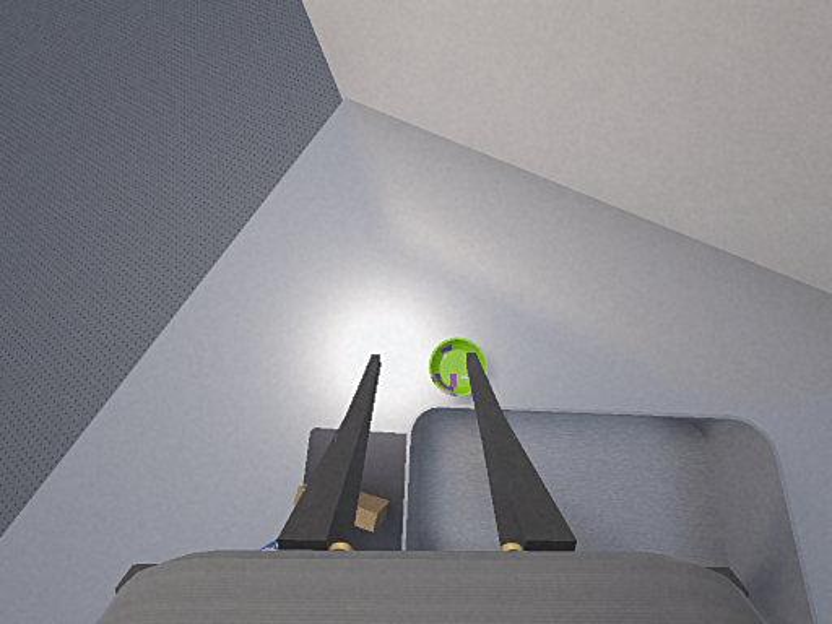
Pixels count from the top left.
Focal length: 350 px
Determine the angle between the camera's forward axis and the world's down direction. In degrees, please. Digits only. 19
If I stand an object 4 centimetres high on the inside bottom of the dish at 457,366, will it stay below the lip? No.
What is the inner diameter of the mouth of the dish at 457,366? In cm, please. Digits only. 7
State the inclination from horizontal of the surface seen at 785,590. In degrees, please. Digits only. 90
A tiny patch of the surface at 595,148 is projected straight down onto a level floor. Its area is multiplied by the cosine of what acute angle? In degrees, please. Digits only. 90
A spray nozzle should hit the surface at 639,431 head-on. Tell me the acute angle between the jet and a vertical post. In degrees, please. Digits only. 0
